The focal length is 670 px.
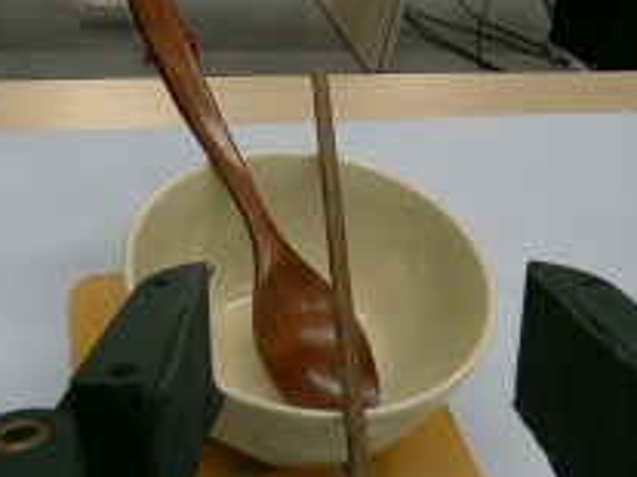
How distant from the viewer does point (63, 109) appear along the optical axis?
41.6 centimetres

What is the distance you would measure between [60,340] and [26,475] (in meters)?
0.22

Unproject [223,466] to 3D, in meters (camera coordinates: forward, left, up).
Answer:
(0.230, 0.033, -0.080)

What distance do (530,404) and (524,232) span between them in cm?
27.8

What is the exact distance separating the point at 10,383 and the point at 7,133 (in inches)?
6.37

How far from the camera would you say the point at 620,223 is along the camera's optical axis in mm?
383

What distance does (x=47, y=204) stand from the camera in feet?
1.05

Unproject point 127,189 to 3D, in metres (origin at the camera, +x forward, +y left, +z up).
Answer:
(0.336, 0.096, 0.025)

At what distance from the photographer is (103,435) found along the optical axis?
0.228ft

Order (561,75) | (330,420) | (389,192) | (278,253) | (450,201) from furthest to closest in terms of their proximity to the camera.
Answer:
(561,75) > (450,201) > (389,192) > (278,253) > (330,420)

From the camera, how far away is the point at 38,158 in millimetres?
343

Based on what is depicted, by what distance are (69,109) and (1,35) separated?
61.30 inches

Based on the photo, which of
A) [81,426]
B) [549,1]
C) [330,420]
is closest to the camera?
[81,426]

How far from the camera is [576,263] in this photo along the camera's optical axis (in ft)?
1.15

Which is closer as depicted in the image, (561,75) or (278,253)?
(278,253)

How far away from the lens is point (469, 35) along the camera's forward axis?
2213 mm

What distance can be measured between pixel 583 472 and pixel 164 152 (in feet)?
1.03

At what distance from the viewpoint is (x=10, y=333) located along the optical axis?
0.26 m

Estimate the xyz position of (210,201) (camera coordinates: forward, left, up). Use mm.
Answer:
(249, 40, 14)

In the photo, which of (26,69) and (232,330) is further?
(26,69)

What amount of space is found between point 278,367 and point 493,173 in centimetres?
22.3

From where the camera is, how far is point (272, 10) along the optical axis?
2.14 m
